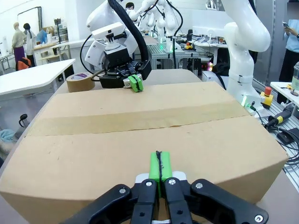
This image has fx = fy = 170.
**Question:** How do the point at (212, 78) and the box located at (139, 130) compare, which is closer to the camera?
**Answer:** The nearer one is the box located at (139, 130).

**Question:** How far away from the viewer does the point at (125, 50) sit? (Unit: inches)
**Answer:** Roughly 15.6 inches from the viewpoint.

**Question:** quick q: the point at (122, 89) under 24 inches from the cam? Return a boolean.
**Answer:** true

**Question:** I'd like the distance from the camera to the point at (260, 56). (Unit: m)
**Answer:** 3.008 metres or so.

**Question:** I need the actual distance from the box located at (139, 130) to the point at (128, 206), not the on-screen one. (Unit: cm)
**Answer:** Close to 12.0 centimetres.

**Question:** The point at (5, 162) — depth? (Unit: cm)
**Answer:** 28.8 centimetres or so.

